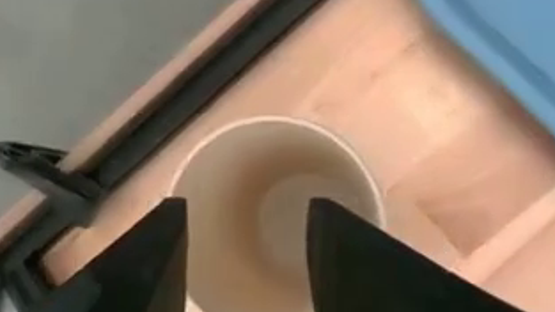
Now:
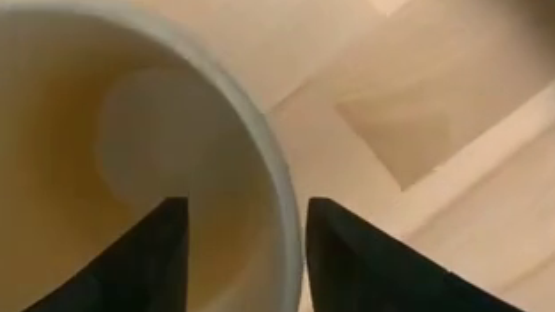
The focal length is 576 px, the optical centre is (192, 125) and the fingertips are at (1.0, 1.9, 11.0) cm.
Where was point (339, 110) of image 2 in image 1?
[417, 204]
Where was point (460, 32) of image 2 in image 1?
[491, 155]
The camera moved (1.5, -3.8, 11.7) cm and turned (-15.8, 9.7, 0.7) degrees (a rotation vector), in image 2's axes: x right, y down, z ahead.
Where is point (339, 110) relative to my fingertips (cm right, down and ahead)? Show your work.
Same point in image 1: (417, 204)
Lens distortion: small
With the camera's turn undone = (417, 204) rotated by (15.8, -9.7, -0.7) degrees = (310, 42)
Parallax in y = 42 - 110 = -68 px
Pixels from centre = 42 - 125 = -83 px
Depth = (focal length × move down - pixels from centre × move ahead) / parallax = (576 × (-3.8) - (-83) × 11.7) / (-68) = (-2188.8 - (-971.1)) / (-68) = -1217.7 / (-68) = 17.9 cm
Right of the camera = (x - centre x) × depth / focal length = (339 - 192) × 17.9 / 576 = 4.6 cm
Down from the camera = (y - centre y) × depth / focal length = (110 - 125) × 17.9 / 576 = -0.5 cm
Offset = (right, down, depth) - fingertips = (4.6, -0.5, 17.9) - (1.0, 1.9, 11.0) = (3.6, -2.4, 6.9) cm
Between the fingers? no
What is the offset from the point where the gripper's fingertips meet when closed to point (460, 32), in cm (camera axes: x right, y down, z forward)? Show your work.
Same point in image 1: (491, 155)
Lens distortion: small
With the camera's turn undone = (491, 155) rotated by (15.8, -9.7, -0.7) degrees = (381, -6)
Parallax in x = 381 - 460 = -79 px
Pixels from centre = 381 - 192 = 189 px
Depth = (focal length × move right - pixels from centre × move ahead) / parallax = (576 × 1.5 - 189 × 11.7) / (-79) = (864 - 2211.3) / (-79) = -1347.3 / (-79) = 17.1 cm
Right of the camera = (x - centre x) × depth / focal length = (460 - 192) × 17.1 / 576 = 8.0 cm
Down from the camera = (y - centre y) × depth / focal length = (32 - 125) × 17.1 / 576 = -2.8 cm
Offset = (right, down, depth) - fingertips = (8.0, -2.8, 17.1) - (1.0, 1.9, 11.0) = (7.0, -4.7, 6.1) cm
Between the fingers? no
